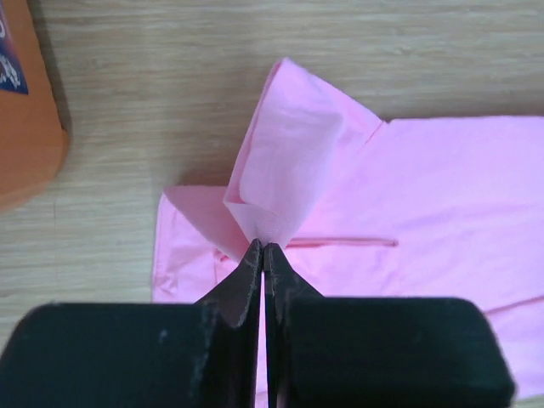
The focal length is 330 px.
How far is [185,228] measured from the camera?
319 mm

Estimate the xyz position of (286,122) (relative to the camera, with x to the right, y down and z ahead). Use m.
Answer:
(0.011, -0.071, 0.284)

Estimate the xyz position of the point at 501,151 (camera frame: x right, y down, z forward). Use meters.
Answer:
(0.222, -0.053, 0.321)

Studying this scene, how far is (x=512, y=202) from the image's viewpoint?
334mm

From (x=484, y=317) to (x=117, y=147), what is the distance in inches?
12.53

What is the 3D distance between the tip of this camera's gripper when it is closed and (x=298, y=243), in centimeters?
18.0

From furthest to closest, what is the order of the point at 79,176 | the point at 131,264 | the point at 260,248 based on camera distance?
the point at 131,264 → the point at 79,176 → the point at 260,248

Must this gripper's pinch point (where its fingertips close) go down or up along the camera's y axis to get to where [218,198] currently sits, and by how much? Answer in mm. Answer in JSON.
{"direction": "up", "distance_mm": 25}

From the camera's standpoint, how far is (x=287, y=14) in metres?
0.28

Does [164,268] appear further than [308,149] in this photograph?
Yes

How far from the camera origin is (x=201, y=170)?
0.31 metres

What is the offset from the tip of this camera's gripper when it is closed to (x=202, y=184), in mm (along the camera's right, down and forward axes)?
(-62, -39, 163)

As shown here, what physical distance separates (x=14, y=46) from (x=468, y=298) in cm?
45.6

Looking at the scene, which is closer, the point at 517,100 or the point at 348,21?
the point at 348,21

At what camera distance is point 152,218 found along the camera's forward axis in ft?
1.04

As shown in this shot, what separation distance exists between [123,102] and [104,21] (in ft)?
0.22

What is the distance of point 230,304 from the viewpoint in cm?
7.8

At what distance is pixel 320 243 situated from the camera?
0.33 metres

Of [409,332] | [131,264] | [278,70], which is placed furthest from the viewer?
[131,264]

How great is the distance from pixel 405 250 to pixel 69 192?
1.079ft

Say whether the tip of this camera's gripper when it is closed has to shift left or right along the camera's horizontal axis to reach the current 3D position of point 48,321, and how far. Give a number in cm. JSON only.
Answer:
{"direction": "left", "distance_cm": 1.9}

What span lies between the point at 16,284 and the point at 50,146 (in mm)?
159

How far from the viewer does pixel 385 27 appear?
292 mm

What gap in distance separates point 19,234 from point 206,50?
0.24 meters

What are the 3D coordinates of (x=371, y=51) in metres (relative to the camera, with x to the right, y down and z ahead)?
(0.088, -0.138, 0.295)

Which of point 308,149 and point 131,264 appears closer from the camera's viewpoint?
point 308,149

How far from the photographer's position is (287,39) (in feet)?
0.95
